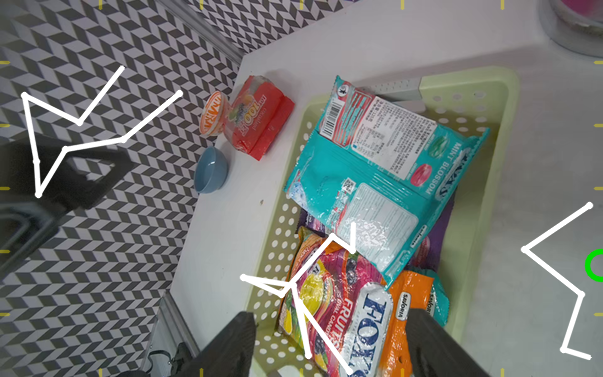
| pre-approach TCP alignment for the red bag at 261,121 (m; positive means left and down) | (0.114, -0.027) |
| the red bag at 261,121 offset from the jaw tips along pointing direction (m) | 0.366 |
